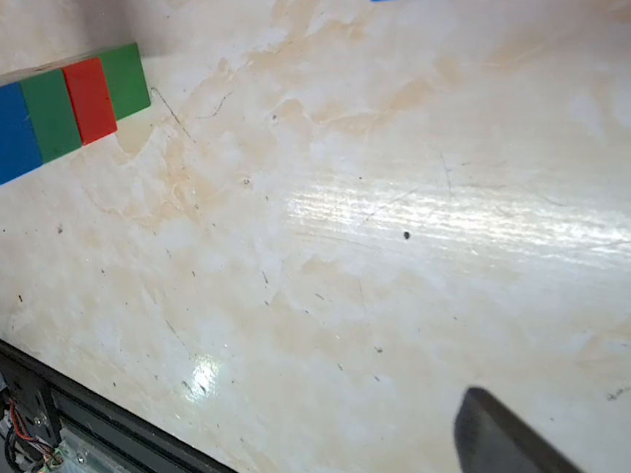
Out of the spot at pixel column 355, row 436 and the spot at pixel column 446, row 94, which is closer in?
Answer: the spot at pixel column 446, row 94
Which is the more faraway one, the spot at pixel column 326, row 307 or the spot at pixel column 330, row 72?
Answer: the spot at pixel column 326, row 307
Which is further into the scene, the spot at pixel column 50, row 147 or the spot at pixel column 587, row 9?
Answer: the spot at pixel column 50, row 147
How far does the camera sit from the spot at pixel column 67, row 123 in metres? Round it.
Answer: 0.18 meters
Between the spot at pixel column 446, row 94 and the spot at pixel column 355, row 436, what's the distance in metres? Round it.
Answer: 0.17 meters
